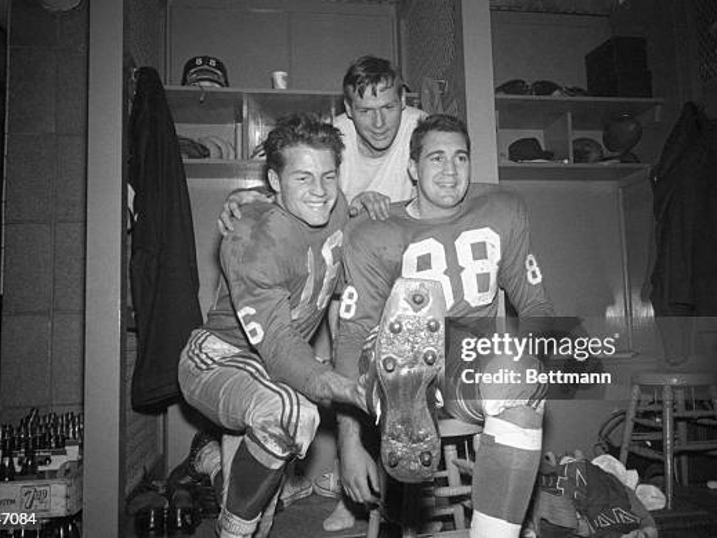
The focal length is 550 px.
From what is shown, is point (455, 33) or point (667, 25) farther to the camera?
point (667, 25)

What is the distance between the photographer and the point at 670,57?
121 inches

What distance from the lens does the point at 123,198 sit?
1731 millimetres

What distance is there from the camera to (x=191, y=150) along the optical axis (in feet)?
9.31

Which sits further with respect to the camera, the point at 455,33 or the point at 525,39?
the point at 525,39

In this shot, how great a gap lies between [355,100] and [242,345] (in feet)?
3.05

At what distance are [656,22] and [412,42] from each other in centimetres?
150

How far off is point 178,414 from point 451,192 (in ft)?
6.84

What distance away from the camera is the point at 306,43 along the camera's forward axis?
3.32 meters

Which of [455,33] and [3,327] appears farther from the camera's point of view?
[3,327]

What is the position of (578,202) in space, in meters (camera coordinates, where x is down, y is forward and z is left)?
(-0.42, 3.43, -1.38)

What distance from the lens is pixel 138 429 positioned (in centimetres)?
240

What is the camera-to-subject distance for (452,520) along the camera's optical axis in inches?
81.7

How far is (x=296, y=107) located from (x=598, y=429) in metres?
2.52

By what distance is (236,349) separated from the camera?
1.57 meters

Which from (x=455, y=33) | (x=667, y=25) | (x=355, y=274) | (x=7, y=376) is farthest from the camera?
(x=667, y=25)

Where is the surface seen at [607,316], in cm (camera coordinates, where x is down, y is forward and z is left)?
(29, 337, -154)

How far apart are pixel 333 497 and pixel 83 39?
101 inches

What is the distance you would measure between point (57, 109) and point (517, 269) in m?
2.44

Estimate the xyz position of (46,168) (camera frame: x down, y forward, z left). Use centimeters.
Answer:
(-50, 274, 154)

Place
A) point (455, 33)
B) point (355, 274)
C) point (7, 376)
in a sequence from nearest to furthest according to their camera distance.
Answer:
point (355, 274)
point (455, 33)
point (7, 376)

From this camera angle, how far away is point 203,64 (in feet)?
9.30

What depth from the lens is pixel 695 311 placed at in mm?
2525
